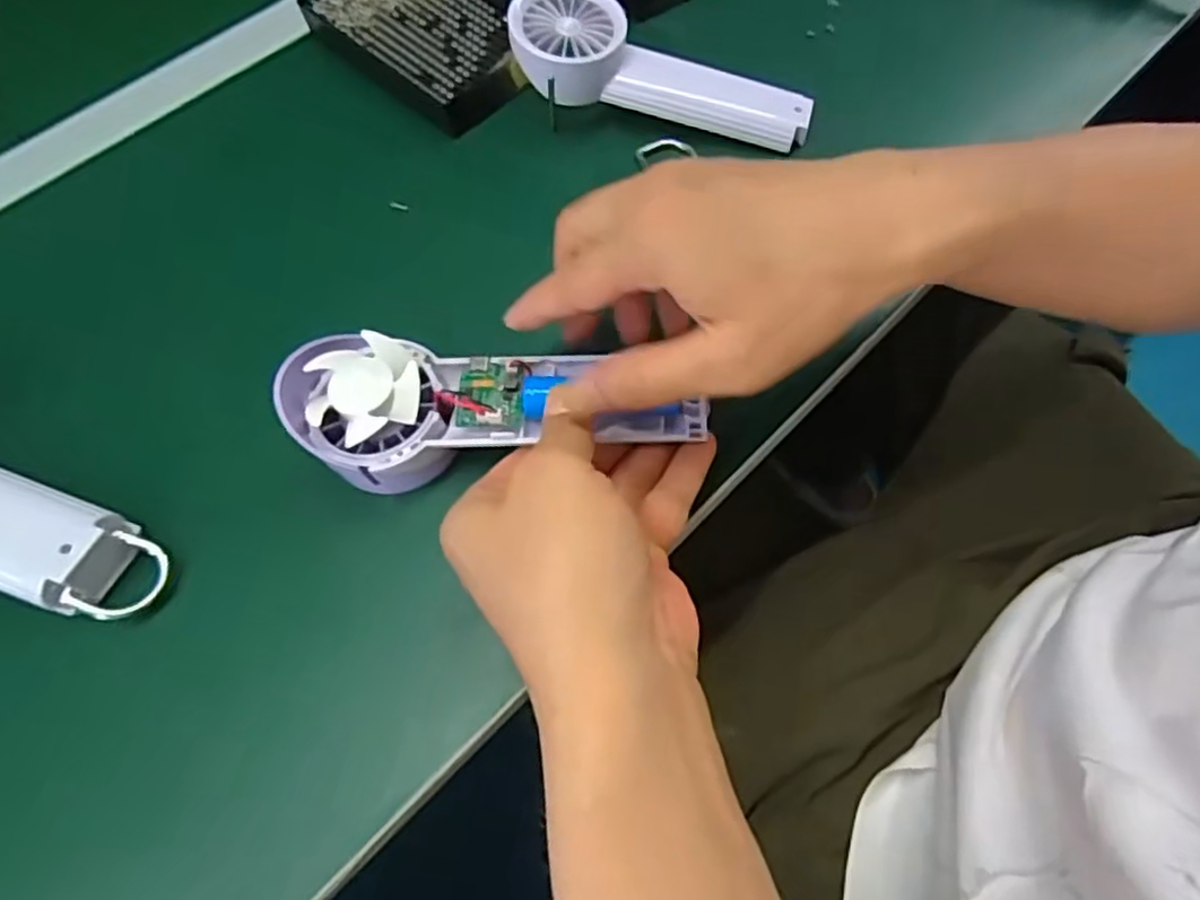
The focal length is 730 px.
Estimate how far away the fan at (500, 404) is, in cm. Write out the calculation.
Endpoints: (271, 390), (706, 440)
Real size: about 18.9 cm
Size in the image = sqrt((706 - 271)^2 + (440 - 390)^2) = 438 px
Distance from the camera = focal length * real size / size in the image = 730 * 18.9 / 438 = 31.5 cm
